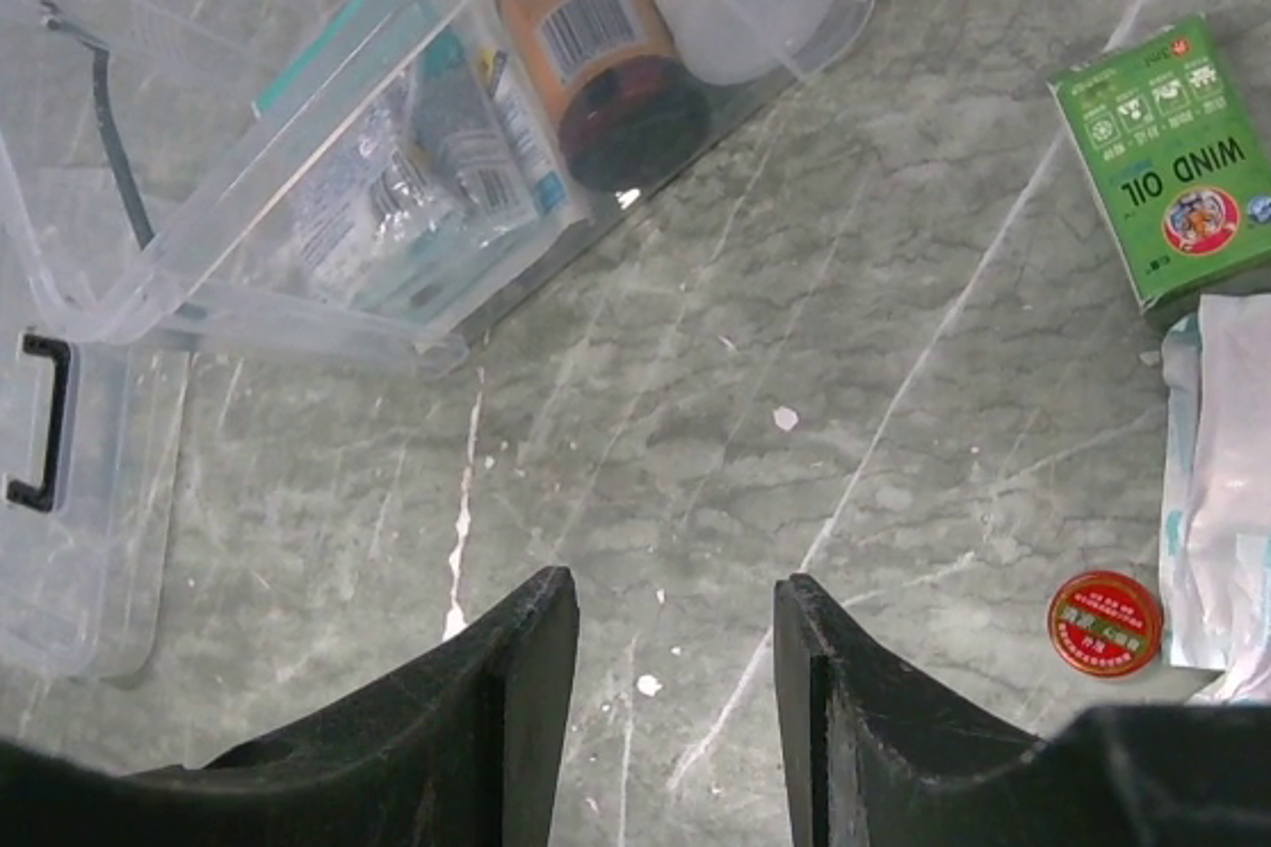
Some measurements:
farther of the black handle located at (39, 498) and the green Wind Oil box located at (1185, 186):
black handle
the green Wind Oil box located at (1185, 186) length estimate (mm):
58
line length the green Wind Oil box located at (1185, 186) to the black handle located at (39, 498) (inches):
18.3
